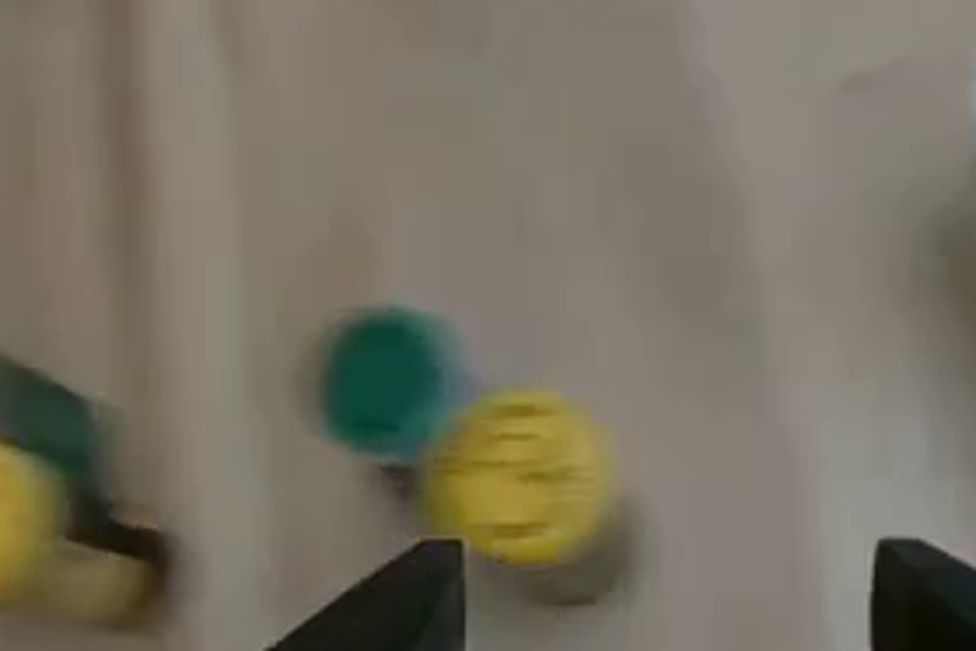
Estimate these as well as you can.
Before I pick it up, is the yellow-lidded jar at pixel <522, 481> wider than 3.6 inches? (yes/no)
no
At what distance from the camera does the yellow-lidded jar at pixel <522, 481> appear? Answer in inches.
12.1 inches
